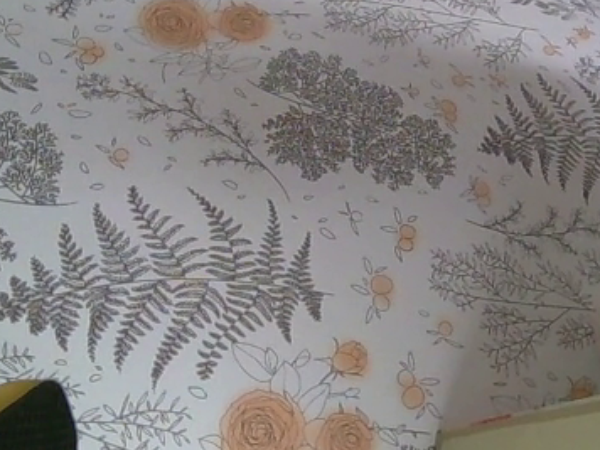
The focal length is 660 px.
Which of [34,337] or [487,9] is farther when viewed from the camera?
[487,9]

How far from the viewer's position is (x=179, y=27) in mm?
397

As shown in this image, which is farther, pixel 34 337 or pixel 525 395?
pixel 525 395

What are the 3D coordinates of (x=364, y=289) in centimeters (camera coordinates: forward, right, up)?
(36.4, 3.6, -3.5)

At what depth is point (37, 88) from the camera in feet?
1.192

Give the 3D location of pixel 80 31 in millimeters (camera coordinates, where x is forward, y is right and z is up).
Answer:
(381, -124, 111)

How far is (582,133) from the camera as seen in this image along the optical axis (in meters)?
0.441

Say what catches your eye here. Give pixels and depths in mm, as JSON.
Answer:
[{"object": "table", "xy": [172, 100], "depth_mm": 379}]

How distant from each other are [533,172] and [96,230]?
0.268 meters

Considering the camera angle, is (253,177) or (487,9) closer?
(253,177)

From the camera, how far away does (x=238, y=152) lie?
0.376 meters

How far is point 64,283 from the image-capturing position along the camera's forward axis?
331mm

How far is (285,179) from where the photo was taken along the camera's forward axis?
1.238 ft

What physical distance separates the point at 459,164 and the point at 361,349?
0.136m

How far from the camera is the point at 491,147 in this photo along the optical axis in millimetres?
418

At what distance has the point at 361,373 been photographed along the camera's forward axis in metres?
0.347

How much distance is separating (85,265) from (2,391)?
252mm

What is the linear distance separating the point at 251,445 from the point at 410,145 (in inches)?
7.70
